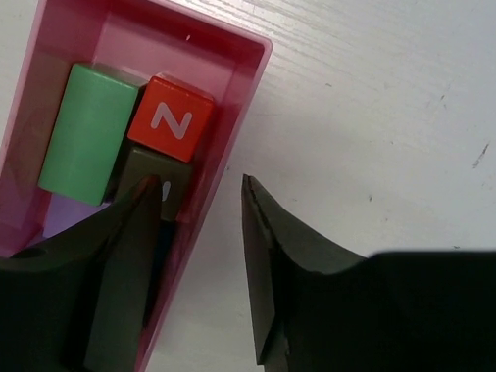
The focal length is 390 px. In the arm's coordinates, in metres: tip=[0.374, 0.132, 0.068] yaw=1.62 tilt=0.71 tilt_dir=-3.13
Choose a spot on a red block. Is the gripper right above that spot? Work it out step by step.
Red block: pixel (172, 117)
Where the gripper would land: (200, 185)
Offset right in the image ≈ -0.013 m
Offset up in the image ≈ 0.024 m
Image right, in the arm's axes = (cos(yaw), sin(yaw)) = (cos(1.62), sin(1.62)) = (-0.049, 0.999)
Image up, in the arm's axes = (-sin(yaw), cos(yaw)) = (-0.999, -0.049)
Move = offset right · image right + offset up · image up = -0.013 · (-0.049, 0.999) + 0.024 · (-0.999, -0.049) = (-0.023, -0.014) m
Goal = tip + move = (0.374, 0.132) + (-0.023, -0.014) = (0.351, 0.118) m
Distance to move = √((-0.023)² + (-0.014)²) = 0.027 m
Lined up (within 0.02 m)? 0.027 ≥ 0.02, so no
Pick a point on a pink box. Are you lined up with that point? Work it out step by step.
Pink box: pixel (93, 19)
Where the gripper would land: (200, 185)
Offset right in the image ≈ -0.048 m
Offset up in the image ≈ 0.065 m
Image right, in the arm's axes = (cos(yaw), sin(yaw)) = (cos(1.62), sin(1.62)) = (-0.049, 0.999)
Image up, in the arm's axes = (-sin(yaw), cos(yaw)) = (-0.999, -0.049)
Move = offset right · image right + offset up · image up = -0.048 · (-0.049, 0.999) + 0.065 · (-0.999, -0.049) = (-0.063, -0.051) m
Goal = tip + move = (0.374, 0.132) + (-0.063, -0.051) = (0.311, 0.081) m
Distance to move = √((-0.063)² + (-0.051)²) = 0.081 m
Lined up (within 0.02 m)? 0.081 ≥ 0.02, so no
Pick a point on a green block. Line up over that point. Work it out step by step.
Green block: pixel (100, 97)
Where the gripper would land: (200, 185)
Offset right in the image ≈ -0.042 m
Offset up in the image ≈ 0.032 m
Image right, in the arm's axes = (cos(yaw), sin(yaw)) = (cos(1.62), sin(1.62)) = (-0.049, 0.999)
Image up, in the arm's axes = (-sin(yaw), cos(yaw)) = (-0.999, -0.049)
Move = offset right · image right + offset up · image up = -0.042 · (-0.049, 0.999) + 0.032 · (-0.999, -0.049) = (-0.030, -0.044) m
Goal = tip + move = (0.374, 0.132) + (-0.030, -0.044) = (0.344, 0.088) m
Distance to move = √((-0.030)² + (-0.044)²) = 0.053 m
Lined up before moving (within 0.02 m)? 0.053 ≥ 0.02, so no
